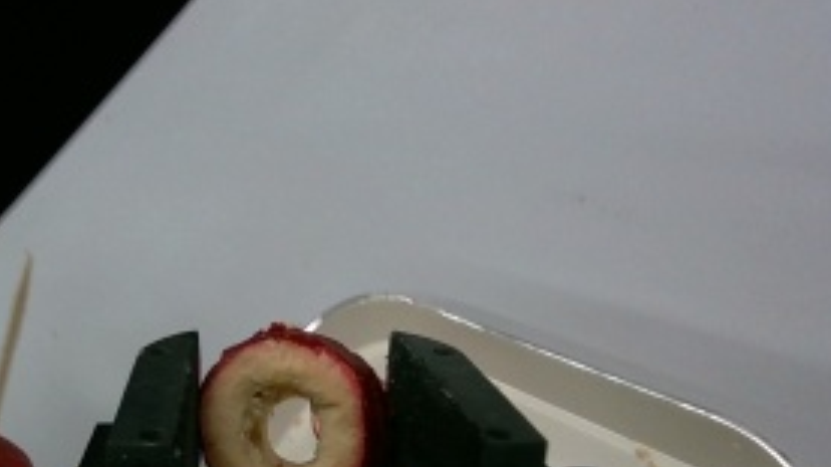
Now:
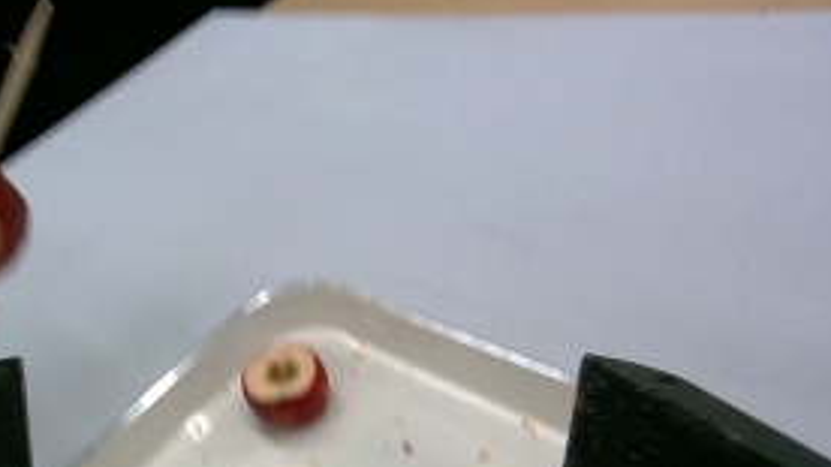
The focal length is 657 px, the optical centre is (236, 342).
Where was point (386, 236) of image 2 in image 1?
[451, 219]
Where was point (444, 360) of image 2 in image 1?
[531, 381]
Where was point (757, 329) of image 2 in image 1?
out of view
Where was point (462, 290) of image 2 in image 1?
[544, 283]
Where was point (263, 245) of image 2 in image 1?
[317, 242]
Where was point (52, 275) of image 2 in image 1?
[108, 294]
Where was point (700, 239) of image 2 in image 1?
out of view
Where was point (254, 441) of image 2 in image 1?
out of view
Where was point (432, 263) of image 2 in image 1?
[506, 250]
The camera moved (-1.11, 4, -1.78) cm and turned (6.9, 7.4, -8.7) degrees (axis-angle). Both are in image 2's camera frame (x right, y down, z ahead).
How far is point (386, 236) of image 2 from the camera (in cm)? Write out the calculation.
Same point in image 1: (451, 219)
Lens distortion: small
Corrected for the turn = (451, 219) rotated by (-6.9, -7.4, 8.7) degrees = (368, 328)
Parallax in y = 328 − 236 = 92 px
Pixels from centre = 328 − 342 = -14 px
Depth = (focal length × move down − pixels from centre × move ahead) / parallax = (657 × 4 − (-14) × (-1.78)) / 92 = (2628 − 24.92) / 92 = 2603.08 / 92 = 28.3 cm
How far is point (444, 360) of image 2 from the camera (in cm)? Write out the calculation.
Same point in image 1: (531, 381)
Lens distortion: small
Corrected for the turn = (531, 381) rotated by (-6.9, -7.4, 8.7) degrees = (424, 494)
Parallax in y = 494 − 360 = 134 px
Pixels from centre = 494 − 342 = 152 px
Depth = (focal length × move down − pixels from centre × move ahead) / parallax = (657 × 4 − 152 × (-1.78)) / 134 = (2628 − (-270.56)) / 134 = 2898.56 / 134 = 21.6 cm
